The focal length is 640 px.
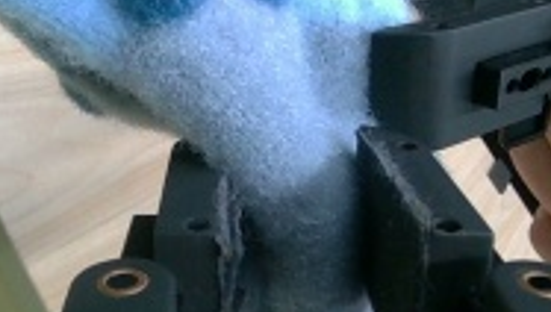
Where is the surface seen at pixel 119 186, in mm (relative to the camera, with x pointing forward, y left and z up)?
(265, 66, -13)

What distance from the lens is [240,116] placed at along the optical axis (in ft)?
0.281

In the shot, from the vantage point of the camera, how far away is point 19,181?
23.1 centimetres

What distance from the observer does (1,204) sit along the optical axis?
221 mm

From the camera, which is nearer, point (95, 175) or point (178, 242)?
point (178, 242)

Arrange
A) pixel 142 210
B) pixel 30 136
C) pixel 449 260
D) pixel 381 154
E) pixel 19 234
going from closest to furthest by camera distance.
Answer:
1. pixel 449 260
2. pixel 381 154
3. pixel 19 234
4. pixel 30 136
5. pixel 142 210

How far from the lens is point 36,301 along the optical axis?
126 millimetres

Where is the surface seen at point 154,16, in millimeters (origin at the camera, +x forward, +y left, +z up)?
(82, 16, 18)

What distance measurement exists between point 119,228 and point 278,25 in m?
0.180

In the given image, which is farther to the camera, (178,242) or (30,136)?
(30,136)

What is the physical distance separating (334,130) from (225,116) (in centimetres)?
1.9

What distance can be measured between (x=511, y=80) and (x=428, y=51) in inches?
0.78

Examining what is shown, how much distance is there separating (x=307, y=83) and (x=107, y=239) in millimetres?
173

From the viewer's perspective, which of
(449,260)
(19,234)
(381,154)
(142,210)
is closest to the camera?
(449,260)

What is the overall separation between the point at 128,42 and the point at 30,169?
0.173 m

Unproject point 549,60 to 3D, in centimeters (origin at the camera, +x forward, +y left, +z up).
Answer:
(12.3, -5.2, 1.8)

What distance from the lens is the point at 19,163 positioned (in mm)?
234

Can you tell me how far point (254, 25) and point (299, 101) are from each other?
1.3 centimetres

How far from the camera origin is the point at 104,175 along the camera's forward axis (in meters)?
0.262

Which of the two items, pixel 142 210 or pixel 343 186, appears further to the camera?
pixel 142 210

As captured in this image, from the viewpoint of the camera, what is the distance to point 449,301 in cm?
7.2

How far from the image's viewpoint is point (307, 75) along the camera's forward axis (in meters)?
0.097

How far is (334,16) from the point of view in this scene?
0.327 ft
